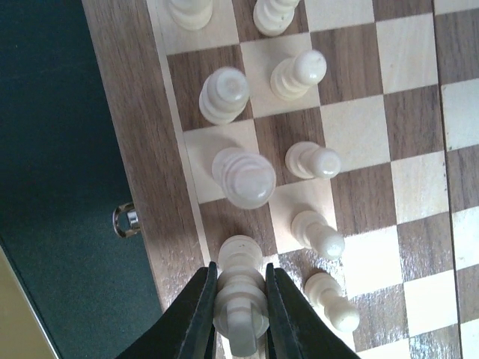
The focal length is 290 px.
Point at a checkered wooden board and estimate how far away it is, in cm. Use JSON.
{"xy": [375, 108], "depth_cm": 13.0}
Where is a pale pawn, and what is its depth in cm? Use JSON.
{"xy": [323, 292], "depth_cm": 12.6}
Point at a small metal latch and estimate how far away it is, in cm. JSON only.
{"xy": [127, 209], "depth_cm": 13.1}
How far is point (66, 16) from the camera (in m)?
0.129
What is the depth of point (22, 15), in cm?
12.7
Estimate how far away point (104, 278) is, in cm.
14.7
